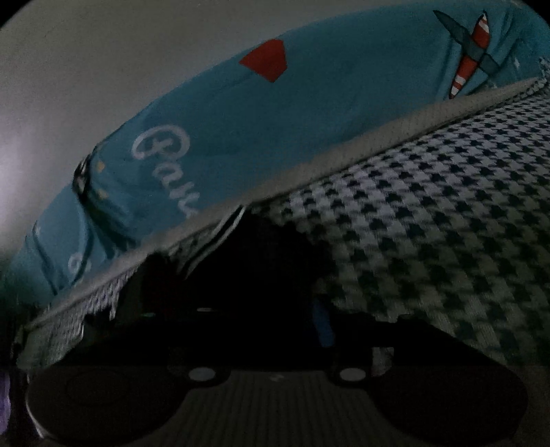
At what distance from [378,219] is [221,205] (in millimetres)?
195

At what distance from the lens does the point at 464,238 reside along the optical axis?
0.15m

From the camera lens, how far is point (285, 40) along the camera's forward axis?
0.801 feet

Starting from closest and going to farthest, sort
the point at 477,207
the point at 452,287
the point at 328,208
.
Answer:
1. the point at 452,287
2. the point at 477,207
3. the point at 328,208

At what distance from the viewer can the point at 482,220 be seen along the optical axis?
0.15 metres

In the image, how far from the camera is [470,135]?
20.9 cm

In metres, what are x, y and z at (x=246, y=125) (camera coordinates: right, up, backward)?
(-0.036, 0.134, -0.285)

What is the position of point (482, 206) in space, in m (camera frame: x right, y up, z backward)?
(0.167, 0.025, -0.156)

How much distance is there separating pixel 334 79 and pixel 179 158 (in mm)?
216

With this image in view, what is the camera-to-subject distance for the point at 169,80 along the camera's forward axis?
0.33 m

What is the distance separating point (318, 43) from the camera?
24.0cm

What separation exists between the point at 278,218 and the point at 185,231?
0.454 ft

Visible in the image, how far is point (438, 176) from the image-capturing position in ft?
0.65

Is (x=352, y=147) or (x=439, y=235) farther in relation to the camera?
(x=352, y=147)

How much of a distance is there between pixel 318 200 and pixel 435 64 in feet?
0.85

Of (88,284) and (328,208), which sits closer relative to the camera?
(328,208)

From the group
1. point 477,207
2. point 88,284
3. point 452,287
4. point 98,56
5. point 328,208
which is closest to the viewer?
point 452,287

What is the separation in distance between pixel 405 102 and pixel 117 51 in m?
0.44

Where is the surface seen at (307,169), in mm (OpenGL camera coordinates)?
(37, 80, -292)

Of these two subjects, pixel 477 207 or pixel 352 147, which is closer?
pixel 477 207

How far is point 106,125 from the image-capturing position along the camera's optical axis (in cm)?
35.1

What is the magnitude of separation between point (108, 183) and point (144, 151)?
83 millimetres

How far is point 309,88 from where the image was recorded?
0.26 meters
